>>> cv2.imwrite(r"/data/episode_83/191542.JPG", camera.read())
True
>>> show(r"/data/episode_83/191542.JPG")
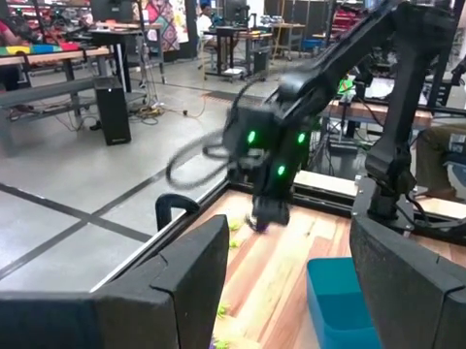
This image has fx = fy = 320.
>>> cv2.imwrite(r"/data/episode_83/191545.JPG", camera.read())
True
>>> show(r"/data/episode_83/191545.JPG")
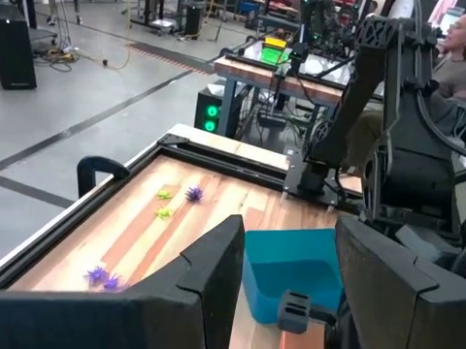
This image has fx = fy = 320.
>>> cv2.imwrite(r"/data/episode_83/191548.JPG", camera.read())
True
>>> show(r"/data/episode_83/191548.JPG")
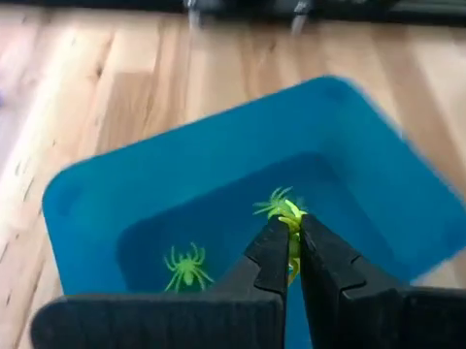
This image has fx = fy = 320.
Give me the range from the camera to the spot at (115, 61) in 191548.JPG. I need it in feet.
1 foot
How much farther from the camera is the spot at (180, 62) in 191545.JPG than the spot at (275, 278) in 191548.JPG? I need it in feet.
15 feet
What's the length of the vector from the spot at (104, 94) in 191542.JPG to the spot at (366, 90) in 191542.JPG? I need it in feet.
8 feet
